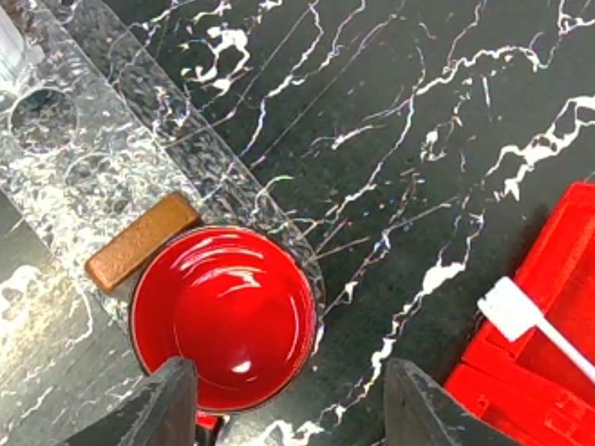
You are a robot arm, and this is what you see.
### What's the camera depth reading for point (351, 199) (m)?
about 0.428 m

### So how far is the toothbrush at (585, 371) from point (326, 183) (m)?
about 0.181 m

### Which lies at the greater depth: point (198, 100) or the toothbrush at (585, 371)?
point (198, 100)

### Tell me how far into the scene point (590, 311) sits, measured from the camera. Report lengths in m.
about 0.413 m

